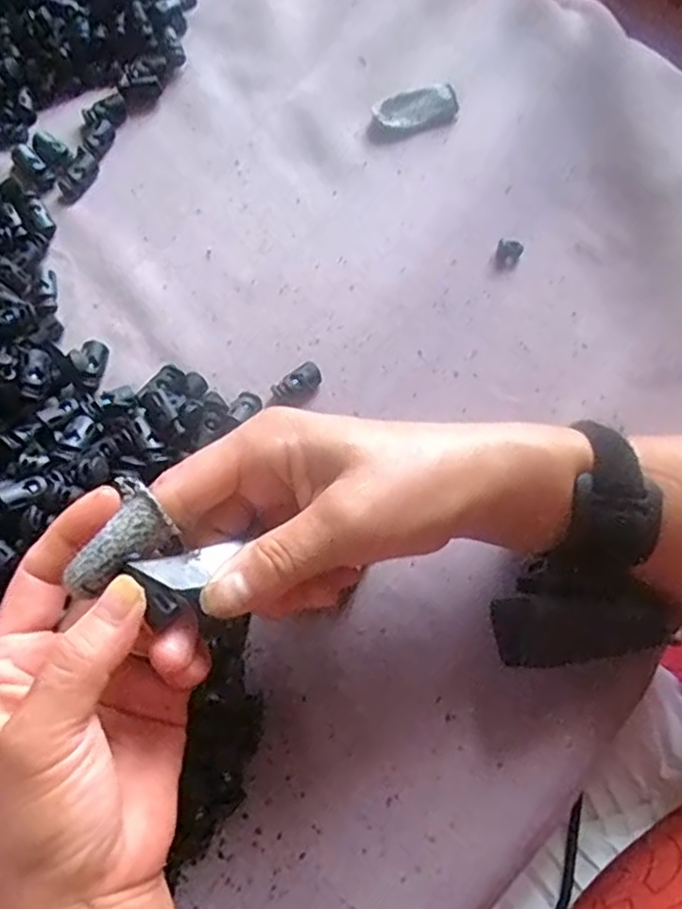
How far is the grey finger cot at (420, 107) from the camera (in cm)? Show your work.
Edge pixels: (373, 119), (457, 100)
Actual size ~ 5.7 cm
Size in the image = sqrt((457 - 373)**2 + (119 - 100)**2) = 86 px
Focal length ~ 680 px
Distance = focal length * actual size / size in the image = 680 * 5.7 / 86 = 45.1 cm
